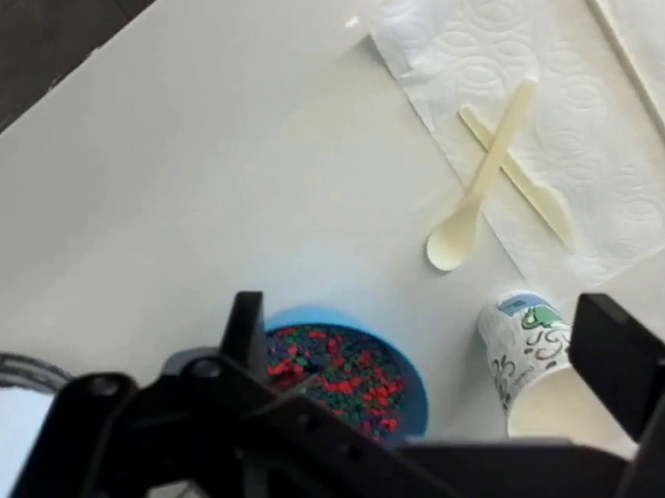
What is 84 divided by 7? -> 12
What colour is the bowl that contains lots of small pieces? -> Blue
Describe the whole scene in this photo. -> A dark gripper is over a white table, with a blue bowl of small red, green and dark pieces near its left jaw and a patterned paper cup lying on its side near its right jaw. Further up, a cream spoon lies across a cream knife, partly on a white paper towel.
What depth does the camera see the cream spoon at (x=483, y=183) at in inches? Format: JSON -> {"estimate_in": 16.4}
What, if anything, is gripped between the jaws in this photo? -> The jaws are wide apart and don't appear to be gripping anything.
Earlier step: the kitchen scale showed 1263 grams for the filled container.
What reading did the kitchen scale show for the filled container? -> The scale showed 1263 grams.
